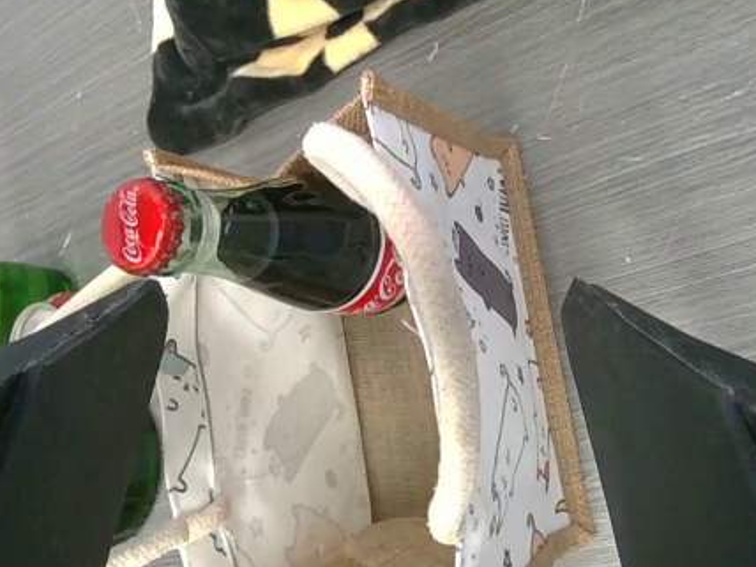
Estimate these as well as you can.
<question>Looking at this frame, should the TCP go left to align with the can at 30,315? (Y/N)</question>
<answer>Y</answer>
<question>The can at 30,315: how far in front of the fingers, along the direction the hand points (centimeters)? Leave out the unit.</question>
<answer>13.1</answer>
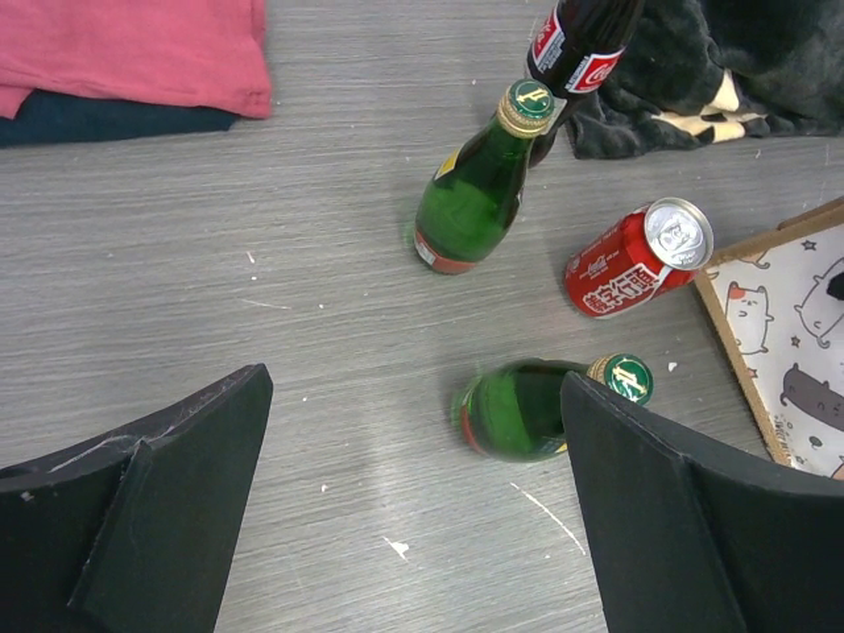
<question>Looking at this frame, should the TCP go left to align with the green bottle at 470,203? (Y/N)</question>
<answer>N</answer>
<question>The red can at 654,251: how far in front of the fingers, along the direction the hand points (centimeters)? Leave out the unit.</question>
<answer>17.3</answer>
